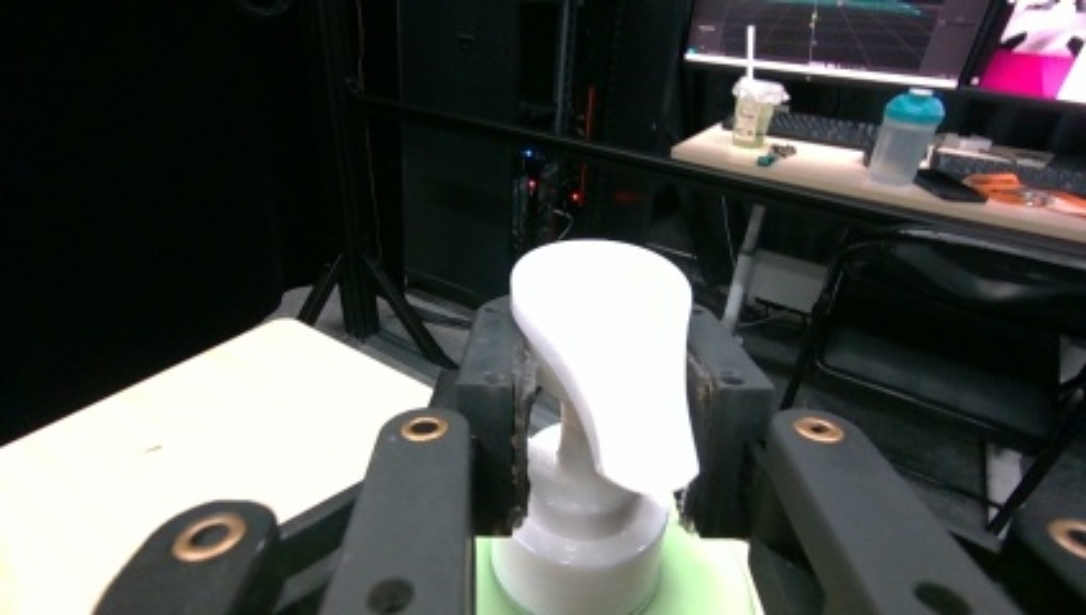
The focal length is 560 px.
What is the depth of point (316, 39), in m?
1.312
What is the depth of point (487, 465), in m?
0.079
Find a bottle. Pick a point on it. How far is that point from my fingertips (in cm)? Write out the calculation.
Where the fingertips would meet: at (586, 339), depth: about 11.2 cm
Bottle: at (915, 111), depth: about 93.1 cm
Ahead = object depth - fingertip depth = 93.1 - 11.2 = 81.9 cm
Right of the fingertips: about 62.1 cm
Down from the fingertips: about -33.6 cm
Distance = sqrt(ahead^2 + right^2 + down^2) = sqrt(81.9^2 + 62.1^2 + (-33.6)^2) = 108.1 cm
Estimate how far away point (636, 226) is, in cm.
208.0
